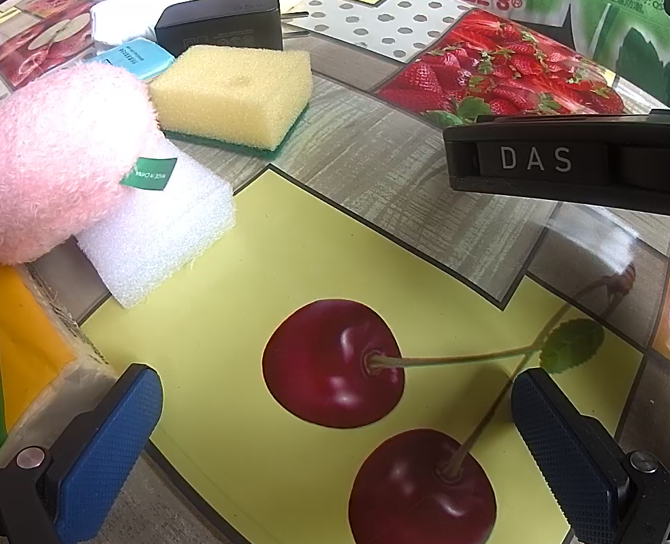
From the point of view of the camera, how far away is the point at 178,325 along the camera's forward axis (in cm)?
12.0

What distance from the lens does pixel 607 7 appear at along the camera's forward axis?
31.5cm

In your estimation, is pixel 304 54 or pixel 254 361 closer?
pixel 254 361

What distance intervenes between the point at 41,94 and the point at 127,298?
69mm

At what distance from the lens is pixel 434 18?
8.68 inches

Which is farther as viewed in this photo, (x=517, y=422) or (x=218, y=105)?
(x=218, y=105)

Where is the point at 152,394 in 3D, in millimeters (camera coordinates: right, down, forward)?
(-48, 32, 100)

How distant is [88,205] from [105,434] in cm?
6.3

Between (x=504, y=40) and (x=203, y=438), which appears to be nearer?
(x=203, y=438)

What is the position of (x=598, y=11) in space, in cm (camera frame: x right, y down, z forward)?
(28.9, -28.4, 32.5)

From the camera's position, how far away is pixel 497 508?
0.295 feet

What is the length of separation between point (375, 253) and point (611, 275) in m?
0.09

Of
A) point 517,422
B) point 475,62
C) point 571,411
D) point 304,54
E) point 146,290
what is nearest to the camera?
point 571,411

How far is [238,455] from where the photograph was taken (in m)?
0.10

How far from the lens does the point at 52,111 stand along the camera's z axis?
9.0 centimetres

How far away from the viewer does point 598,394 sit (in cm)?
10.4

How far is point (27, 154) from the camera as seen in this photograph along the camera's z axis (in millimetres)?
86

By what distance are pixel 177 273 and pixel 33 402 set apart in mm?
64

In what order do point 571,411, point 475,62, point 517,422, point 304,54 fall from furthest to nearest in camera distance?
1. point 475,62
2. point 304,54
3. point 517,422
4. point 571,411

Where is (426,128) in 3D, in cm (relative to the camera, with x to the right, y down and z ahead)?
(3.8, -6.0, 16.6)

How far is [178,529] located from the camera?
0.288 ft

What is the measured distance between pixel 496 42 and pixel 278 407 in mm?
225

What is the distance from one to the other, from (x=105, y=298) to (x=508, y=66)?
0.22 meters
